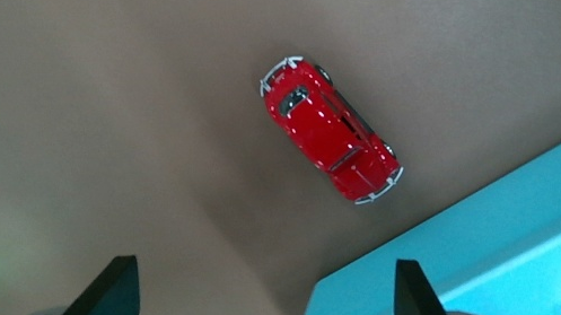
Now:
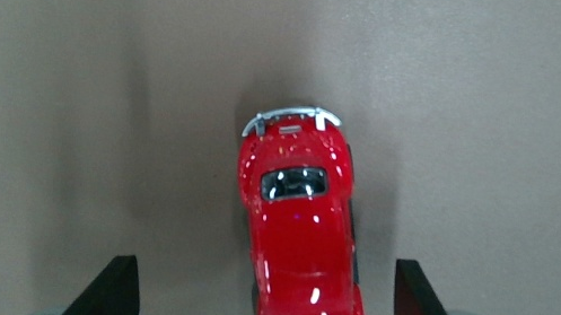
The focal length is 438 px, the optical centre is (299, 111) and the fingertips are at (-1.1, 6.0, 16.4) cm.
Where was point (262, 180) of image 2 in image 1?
[281, 111]
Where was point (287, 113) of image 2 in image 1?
[275, 70]
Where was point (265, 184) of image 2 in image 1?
[281, 110]
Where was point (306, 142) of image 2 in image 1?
[291, 78]
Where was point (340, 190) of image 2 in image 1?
[320, 91]
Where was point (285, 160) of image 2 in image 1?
[283, 94]
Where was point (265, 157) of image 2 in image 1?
[276, 99]
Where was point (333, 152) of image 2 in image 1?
[309, 74]
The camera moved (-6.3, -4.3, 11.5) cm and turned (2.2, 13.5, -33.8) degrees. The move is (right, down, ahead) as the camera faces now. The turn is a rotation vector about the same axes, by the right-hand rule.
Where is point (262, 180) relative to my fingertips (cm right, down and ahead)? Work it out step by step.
Same point in image 1: (281, 111)
Lens distortion: small
Without the rotation = (281, 111) rotated by (-2.2, -13.5, 33.8) degrees = (179, 86)
Shift in y = 86 - 180 = -94 px
Pixels from centre = 86 - 111 = -25 px
Depth = (focal length × move down - pixels from centre × move ahead) / shift = (438 × (-4.3) - (-25) × 11.5) / (-94) = (-1883.4 - (-287.5)) / (-94) = -1595.9 / (-94) = 17.0 cm
Right of the camera = (x - centre x) × depth / focal length = (262 - 299) × 17.0 / 438 = -1.4 cm
Down from the camera = (y - centre y) × depth / focal length = (180 - 111) × 17.0 / 438 = 2.7 cm
From the fingertips = (right, down, depth) - fingertips = (-1.4, 2.7, 17.0) - (-1.1, 6.0, 16.4) = (-0.3, -3.3, 0.6) cm
If I closed now, would that point be between the fingertips? no
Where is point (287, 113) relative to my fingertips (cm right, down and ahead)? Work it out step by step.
Same point in image 1: (275, 70)
Lens distortion: small
Without the rotation = (275, 70) rotated by (-2.2, -13.5, 33.8) degrees = (198, 48)
Shift in x = 198 - 287 = -89 px
Pixels from centre = 198 - 299 = -101 px
Depth = (focal length × move right - pixels from centre × move ahead) / shift = (438 × (-6.3) - (-101) × 11.5) / (-89) = (-2759.4 - (-1161.5)) / (-89) = -1597.9 / (-89) = 18.0 cm
Right of the camera = (x - centre x) × depth / focal length = (287 - 299) × 18.0 / 438 = -0.5 cm
Down from the camera = (y - centre y) × depth / focal length = (113 - 111) × 18.0 / 438 = 0.1 cm
From the fingertips = (right, down, depth) - fingertips = (-0.5, 0.1, 18.0) - (-1.1, 6.0, 16.4) = (0.6, -5.9, 1.6) cm
If I closed now, would that point be between the fingertips? no
